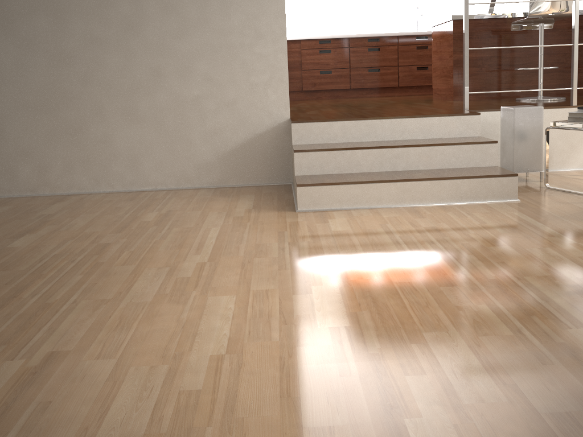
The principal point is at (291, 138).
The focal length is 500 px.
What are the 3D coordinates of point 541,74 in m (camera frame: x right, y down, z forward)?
(2.14, -0.55, 4.27)

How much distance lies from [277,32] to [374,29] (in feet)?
12.1

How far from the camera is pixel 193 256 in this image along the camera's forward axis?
2.06m

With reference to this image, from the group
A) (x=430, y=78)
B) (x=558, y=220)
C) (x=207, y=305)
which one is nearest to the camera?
(x=207, y=305)

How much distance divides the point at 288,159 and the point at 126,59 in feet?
4.18

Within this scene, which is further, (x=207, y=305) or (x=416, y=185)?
(x=416, y=185)

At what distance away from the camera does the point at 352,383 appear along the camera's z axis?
1155 millimetres

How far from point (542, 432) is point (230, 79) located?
2.71 meters

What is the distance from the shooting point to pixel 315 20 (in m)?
6.85

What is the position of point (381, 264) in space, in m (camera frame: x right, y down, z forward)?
(0.34, 0.47, 1.88)

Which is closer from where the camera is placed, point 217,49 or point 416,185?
point 416,185

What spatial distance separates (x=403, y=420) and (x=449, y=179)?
182 centimetres

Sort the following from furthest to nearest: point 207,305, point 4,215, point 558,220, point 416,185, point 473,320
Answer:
1. point 4,215
2. point 416,185
3. point 558,220
4. point 207,305
5. point 473,320

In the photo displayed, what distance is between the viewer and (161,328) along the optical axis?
1457mm

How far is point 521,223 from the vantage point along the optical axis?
2316mm

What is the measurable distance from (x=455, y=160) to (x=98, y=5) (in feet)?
8.07

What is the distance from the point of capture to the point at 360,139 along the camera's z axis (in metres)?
3.16

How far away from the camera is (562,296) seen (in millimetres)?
1549

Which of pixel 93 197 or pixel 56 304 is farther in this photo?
pixel 93 197

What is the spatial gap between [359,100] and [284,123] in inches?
96.4

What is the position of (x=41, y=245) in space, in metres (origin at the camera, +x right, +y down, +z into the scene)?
(-1.15, 0.49, 2.29)

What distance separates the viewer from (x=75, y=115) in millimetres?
3334

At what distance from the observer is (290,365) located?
1239mm
